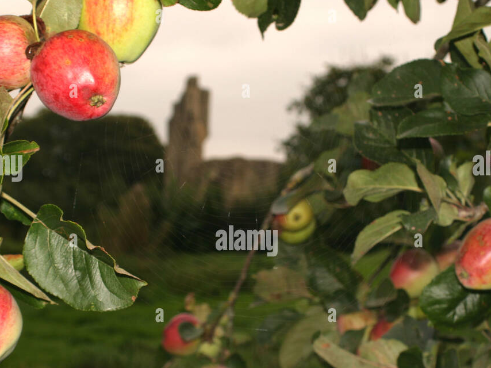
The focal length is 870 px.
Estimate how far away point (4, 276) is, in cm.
61.8
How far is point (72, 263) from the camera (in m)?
0.575
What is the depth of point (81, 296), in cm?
56.7
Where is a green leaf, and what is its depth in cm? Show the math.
Pixel: (75, 264)
Edges: (29, 227), (126, 306)
Size in pixels = √((126 - 29)² + (306 - 227)²) = 125 px
True size ≈ 8.3 cm
Depth = focal length · true size / size in pixels = 870 · 8.3 / 125 = 57.8 cm
